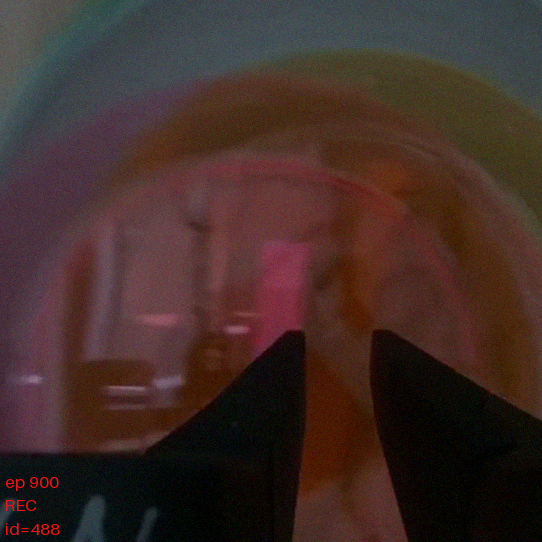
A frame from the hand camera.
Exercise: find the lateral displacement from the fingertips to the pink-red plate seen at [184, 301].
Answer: From here, 41 millimeters to the left.
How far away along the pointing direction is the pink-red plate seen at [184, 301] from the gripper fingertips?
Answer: Looks like 30 millimeters.
